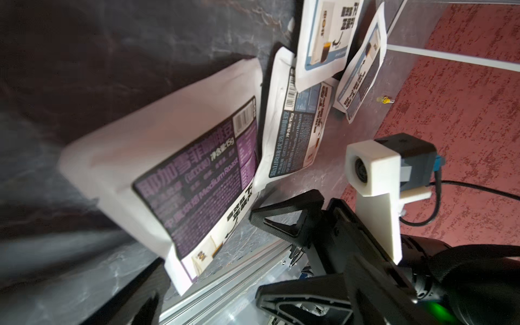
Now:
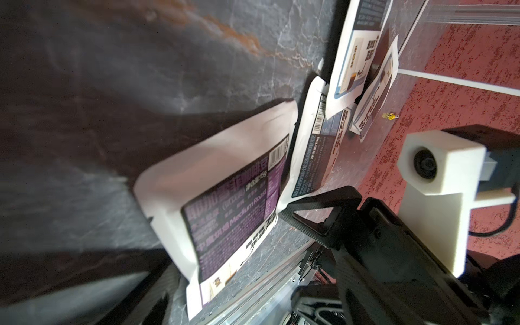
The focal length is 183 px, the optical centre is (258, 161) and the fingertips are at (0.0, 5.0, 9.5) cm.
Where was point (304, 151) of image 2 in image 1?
[277, 129]
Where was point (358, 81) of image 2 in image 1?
[335, 53]
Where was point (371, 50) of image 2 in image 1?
[348, 18]
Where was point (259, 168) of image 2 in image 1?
[222, 134]
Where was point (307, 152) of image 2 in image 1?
[281, 130]
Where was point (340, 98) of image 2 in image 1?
[313, 70]
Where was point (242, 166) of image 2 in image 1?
[201, 134]
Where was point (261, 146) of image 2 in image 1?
[221, 111]
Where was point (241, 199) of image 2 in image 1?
[208, 169]
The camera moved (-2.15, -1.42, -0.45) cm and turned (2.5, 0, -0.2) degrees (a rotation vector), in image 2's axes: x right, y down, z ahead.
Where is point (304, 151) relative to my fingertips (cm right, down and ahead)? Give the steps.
Match in image 1: (277, 129)
Lens distortion: small
Corrected for the turn = (277, 129) rotated by (-2.5, 0, 0.2) degrees = (277, 137)
Shift in x = 277 − 304 = -27 px
Pixels from centre = 277 − 258 = 19 px
Depth = (focal length × move right − pixels from centre × move ahead) / shift = (183 × (-2.15) − 19 × (-0.45)) / (-27) = (-393.45 − (-8.55)) / (-27) = -384.9 / (-27) = 14.3 cm
Right of the camera = (x − centre x) × depth / focal length = (304 − 258) × 14.3 / 183 = 3.6 cm
Down from the camera = (y − centre y) × depth / focal length = (151 − 161) × 14.3 / 183 = -0.8 cm
Offset = (right, down, depth) − fingertips = (3.6, -0.8, 14.3) − (0.0, 5.0, 9.5) = (3.6, -5.8, 4.8) cm
Between the fingers? no
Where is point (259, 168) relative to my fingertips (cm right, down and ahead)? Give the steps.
Match in image 1: (222, 134)
Lens distortion: small
Corrected for the turn = (222, 134) rotated by (-2.5, 0, 0.2) degrees = (222, 142)
Shift in x = 222 − 259 = -37 px
Pixels from centre = 222 − 258 = -36 px
Depth = (focal length × move right − pixels from centre × move ahead) / shift = (183 × (-2.15) − (-36) × (-0.45)) / (-37) = (-393.45 − 16.2) / (-37) = -409.65 / (-37) = 11.1 cm
Right of the camera = (x − centre x) × depth / focal length = (259 − 258) × 11.1 / 183 = 0.1 cm
Down from the camera = (y − centre y) × depth / focal length = (168 − 161) × 11.1 / 183 = 0.4 cm
Offset = (right, down, depth) − fingertips = (0.1, 0.4, 11.1) − (0.0, 5.0, 9.5) = (0.1, -4.6, 1.6) cm
Between the fingers? no
